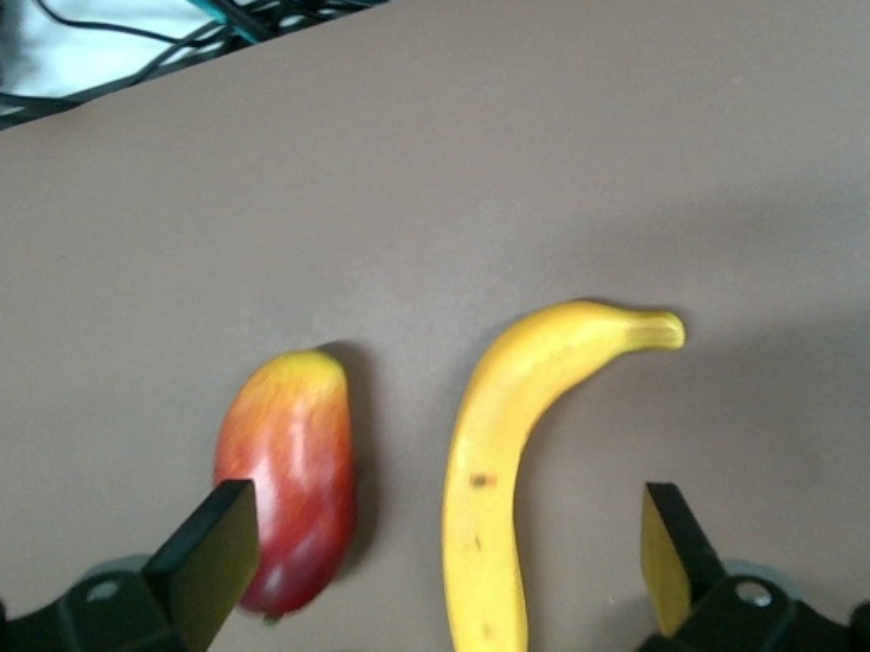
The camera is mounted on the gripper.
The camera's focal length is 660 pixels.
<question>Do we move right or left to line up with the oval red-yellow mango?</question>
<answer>Left.</answer>
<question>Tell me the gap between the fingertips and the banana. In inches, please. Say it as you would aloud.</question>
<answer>Five inches.</answer>
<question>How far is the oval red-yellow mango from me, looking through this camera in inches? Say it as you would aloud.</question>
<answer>Eleven inches.</answer>
